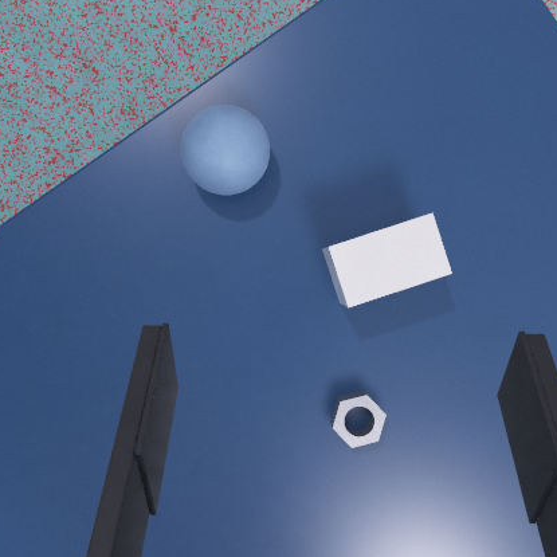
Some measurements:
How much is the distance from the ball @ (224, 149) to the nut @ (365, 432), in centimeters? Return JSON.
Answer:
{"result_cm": 20.8}
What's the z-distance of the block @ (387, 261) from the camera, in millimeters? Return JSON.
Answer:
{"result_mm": 418}
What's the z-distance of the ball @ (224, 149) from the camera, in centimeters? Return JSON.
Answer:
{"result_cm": 41.3}
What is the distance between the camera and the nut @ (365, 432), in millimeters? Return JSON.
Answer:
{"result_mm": 462}
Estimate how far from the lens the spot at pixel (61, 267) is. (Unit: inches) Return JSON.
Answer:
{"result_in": 18.5}
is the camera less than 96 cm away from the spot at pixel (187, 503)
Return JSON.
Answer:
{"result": true}
